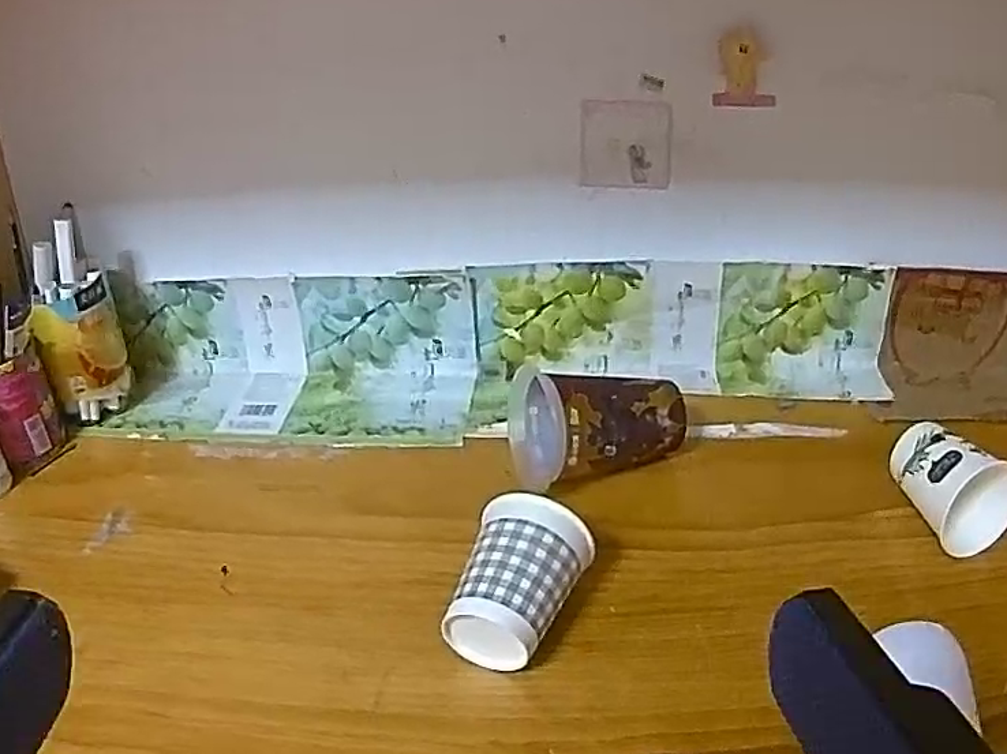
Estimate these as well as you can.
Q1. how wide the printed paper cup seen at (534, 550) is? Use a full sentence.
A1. The true width of the printed paper cup seen at (534, 550) is 58 millimeters.

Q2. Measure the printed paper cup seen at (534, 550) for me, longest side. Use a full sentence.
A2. The longest measurement of the printed paper cup seen at (534, 550) is around 101 millimeters.

